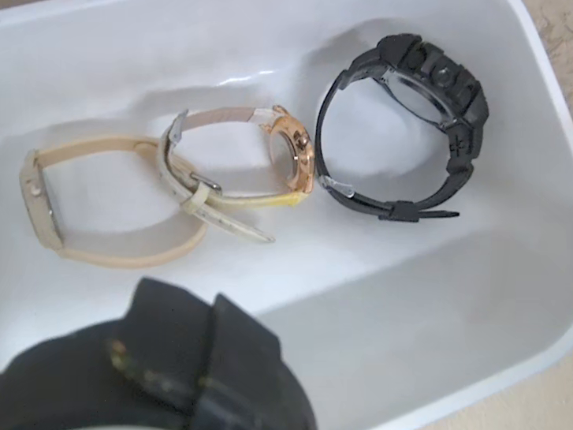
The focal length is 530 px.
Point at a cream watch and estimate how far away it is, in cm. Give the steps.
Pixel: (199, 192)
Endpoints: (162, 177), (314, 173)
Apparent span = √((314 − 162)² + (177 − 173)²) = 152 px
Physical span ≈ 6.5 cm
Distance from the camera = focal length × physical span ÷ apparent span = 530 × 6.5 ÷ 152 = 22.7 cm
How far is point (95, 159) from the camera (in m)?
0.23
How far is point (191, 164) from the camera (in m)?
0.23
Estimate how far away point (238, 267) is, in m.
0.23
